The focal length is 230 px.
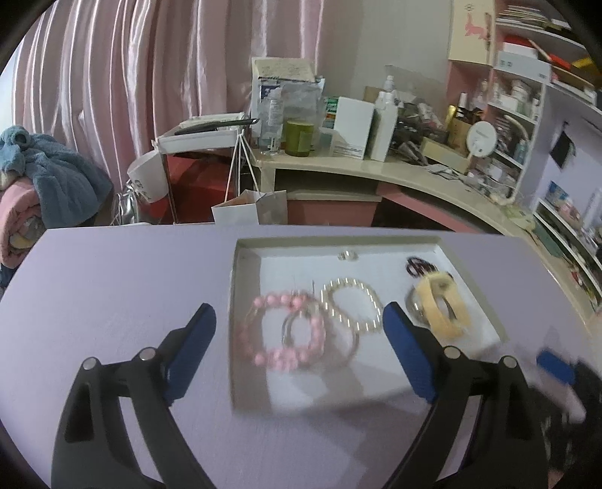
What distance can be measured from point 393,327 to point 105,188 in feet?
3.754

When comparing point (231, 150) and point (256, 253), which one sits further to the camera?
point (231, 150)

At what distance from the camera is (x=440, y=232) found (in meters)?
0.379

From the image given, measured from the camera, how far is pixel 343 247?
0.295 meters

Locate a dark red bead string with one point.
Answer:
(419,267)

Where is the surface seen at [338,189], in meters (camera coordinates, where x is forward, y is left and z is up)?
(0.691, -0.117, 0.175)

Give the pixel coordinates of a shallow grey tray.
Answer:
(233, 301)

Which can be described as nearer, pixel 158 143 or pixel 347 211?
pixel 158 143

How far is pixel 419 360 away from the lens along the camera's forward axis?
0.237ft

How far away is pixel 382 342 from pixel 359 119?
628 mm

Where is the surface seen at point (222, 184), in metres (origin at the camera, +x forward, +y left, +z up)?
(0.584, 0.210, 0.165)

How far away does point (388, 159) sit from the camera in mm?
751

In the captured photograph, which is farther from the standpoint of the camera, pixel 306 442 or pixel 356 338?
pixel 356 338

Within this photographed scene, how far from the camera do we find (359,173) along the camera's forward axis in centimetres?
60.7

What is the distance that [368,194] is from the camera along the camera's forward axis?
69.9cm

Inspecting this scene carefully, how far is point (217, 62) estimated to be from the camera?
1.961 feet

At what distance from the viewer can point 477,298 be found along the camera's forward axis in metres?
0.235

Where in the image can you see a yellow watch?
(443, 305)

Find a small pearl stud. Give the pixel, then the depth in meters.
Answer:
(348, 255), 0.291 meters

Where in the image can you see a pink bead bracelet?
(282, 327)

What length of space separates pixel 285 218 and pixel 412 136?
0.662m

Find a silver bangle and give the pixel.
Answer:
(350,349)

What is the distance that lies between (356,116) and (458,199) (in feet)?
1.321
